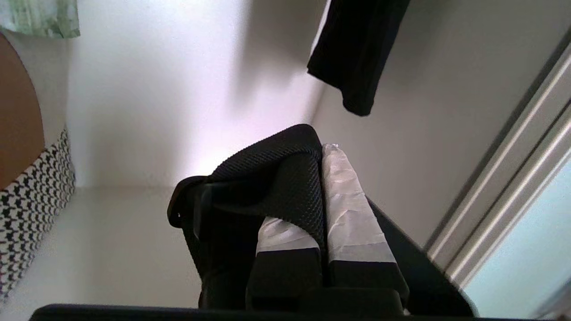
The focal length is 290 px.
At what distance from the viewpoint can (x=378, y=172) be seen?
25.09 inches

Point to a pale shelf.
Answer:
[112, 241]

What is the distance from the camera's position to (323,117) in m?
0.763

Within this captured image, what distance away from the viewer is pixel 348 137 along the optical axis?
0.700m

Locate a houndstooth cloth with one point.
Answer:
(31, 191)
